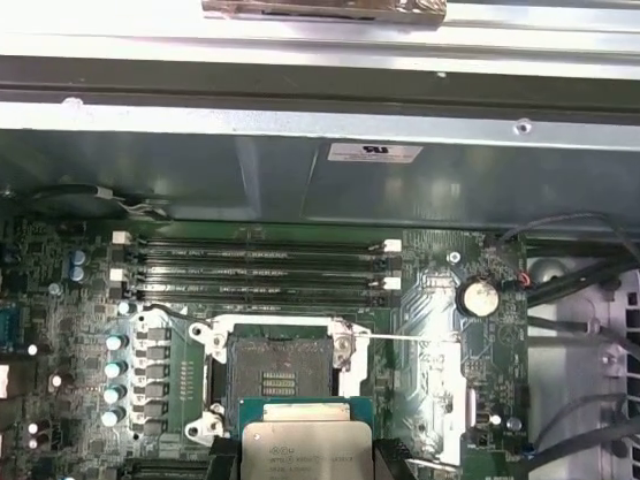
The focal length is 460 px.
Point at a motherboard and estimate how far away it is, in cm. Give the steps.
Pixel: (144, 327)
Edge pixels: (9, 380), (527, 386)
Apparent size = √((527 - 9)² + (386 - 380)²) = 518 px
Actual size ≈ 28.3 cm
Distance = focal length · actual size / apparent size = 460 · 28.3 / 518 = 25.1 cm
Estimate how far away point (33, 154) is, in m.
0.17
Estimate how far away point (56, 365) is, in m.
0.26
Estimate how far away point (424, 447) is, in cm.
25.7
